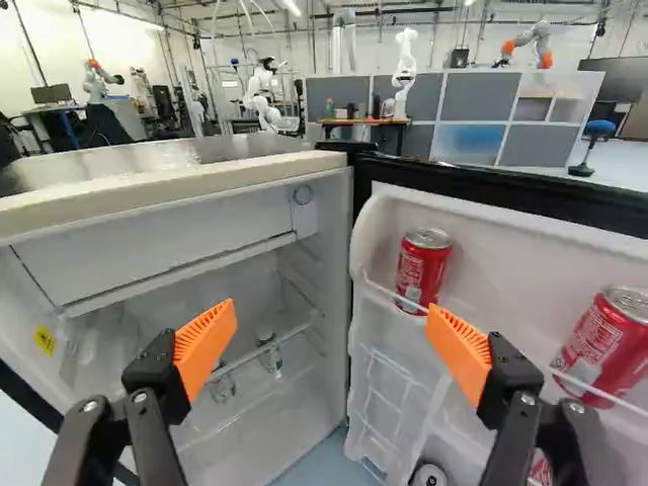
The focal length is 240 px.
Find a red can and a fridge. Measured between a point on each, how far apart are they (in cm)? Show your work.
Red can: pixel (422, 261), depth: about 27.0 cm
Fridge: pixel (173, 191), depth: about 24.6 cm
Gap in the image plane: about 27.2 cm
Depth gap = 27.0 - 24.6 = 2.4 cm
Straight-line distance = sqrt(gap in the image plane^2 + depth gap^2) = sqrt(27.2^2 + 2.4^2) = 27.3 cm
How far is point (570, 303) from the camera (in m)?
0.234
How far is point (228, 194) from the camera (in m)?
0.278
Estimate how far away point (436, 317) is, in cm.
16.9
